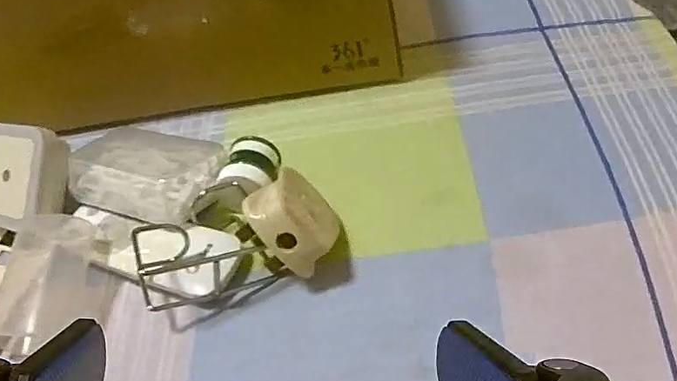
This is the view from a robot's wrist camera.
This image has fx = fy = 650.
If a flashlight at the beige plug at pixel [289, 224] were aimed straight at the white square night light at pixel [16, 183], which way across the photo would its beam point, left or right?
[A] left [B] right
A
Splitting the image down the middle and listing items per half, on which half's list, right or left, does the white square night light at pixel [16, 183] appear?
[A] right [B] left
B
